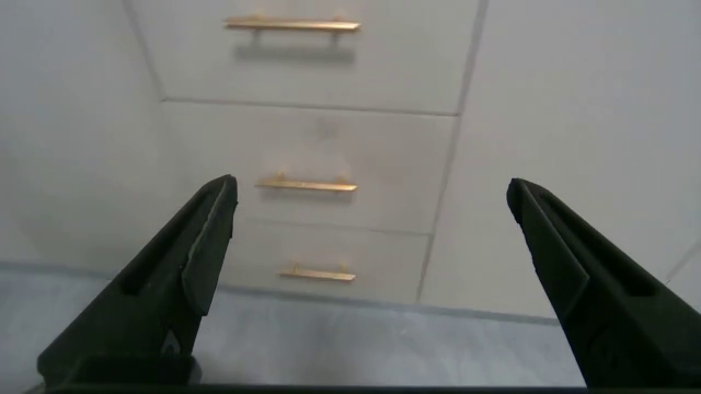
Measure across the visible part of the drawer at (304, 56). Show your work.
Actual span ≈ 36.7 cm
Edges: (150, 56), (466, 56)
Span in pixels = 466 - 150 = 316 px
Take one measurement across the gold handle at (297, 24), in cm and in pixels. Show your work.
Actual span ≈ 14.1 cm
Edges: (225, 21), (359, 27)
Span in pixels = √((359 - 225)² + (27 - 21)²) = 134 px
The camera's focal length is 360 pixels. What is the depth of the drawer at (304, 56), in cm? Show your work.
Distance from the camera = focal length · actual span / span in pixels = 360 · 36.7 / 316 = 41.8 cm
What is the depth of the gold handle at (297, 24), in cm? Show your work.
Distance from the camera = focal length · actual span / span in pixels = 360 · 14.1 / 134 = 37.9 cm
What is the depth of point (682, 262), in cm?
57.2
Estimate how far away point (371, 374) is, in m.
0.705
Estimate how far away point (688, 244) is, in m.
0.545
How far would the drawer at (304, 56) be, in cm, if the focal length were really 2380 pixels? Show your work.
Distance from the camera = focal length · actual span / span in pixels = 2380 · 36.7 / 316 = 276.4 cm
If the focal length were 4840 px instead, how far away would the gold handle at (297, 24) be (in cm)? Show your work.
Distance from the camera = focal length · actual span / span in pixels = 4840 · 14.1 / 134 = 509.3 cm
